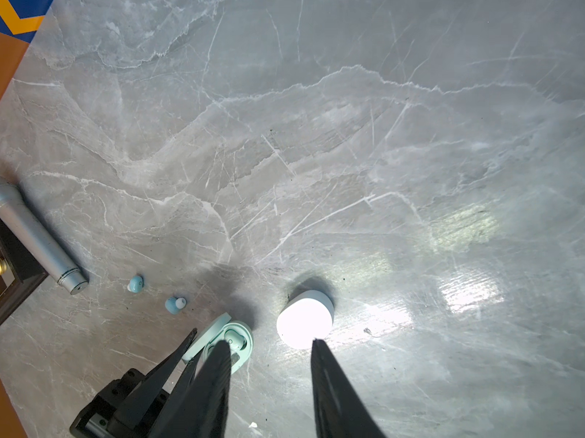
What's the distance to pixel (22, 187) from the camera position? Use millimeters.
373 mm

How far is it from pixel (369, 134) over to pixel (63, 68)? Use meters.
0.41 m

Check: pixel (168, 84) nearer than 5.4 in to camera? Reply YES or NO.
NO

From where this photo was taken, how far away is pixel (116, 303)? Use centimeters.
35 cm

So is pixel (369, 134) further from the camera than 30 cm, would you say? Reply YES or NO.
NO

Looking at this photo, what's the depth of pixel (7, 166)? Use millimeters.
376 mm

